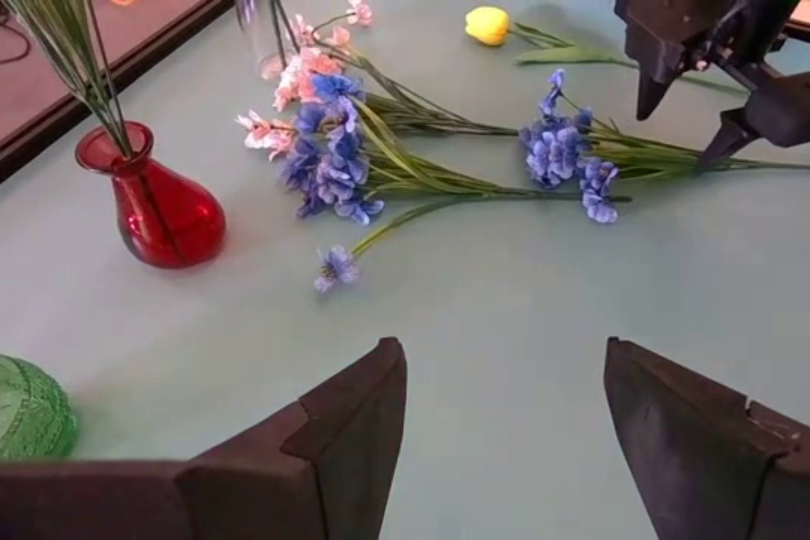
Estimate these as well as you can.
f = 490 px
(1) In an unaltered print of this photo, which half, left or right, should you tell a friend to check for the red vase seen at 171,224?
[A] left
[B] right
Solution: A
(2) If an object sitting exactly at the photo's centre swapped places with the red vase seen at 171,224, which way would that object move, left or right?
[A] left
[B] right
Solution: A
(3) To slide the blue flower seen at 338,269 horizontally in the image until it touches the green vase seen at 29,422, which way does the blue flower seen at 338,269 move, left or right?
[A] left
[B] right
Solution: A
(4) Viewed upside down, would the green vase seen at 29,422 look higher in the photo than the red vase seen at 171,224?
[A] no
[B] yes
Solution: B
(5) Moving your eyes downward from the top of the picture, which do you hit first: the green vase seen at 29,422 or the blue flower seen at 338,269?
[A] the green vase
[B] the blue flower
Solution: B
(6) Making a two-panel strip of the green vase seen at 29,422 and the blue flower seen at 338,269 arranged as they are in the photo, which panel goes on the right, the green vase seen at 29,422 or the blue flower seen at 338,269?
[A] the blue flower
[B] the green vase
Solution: A
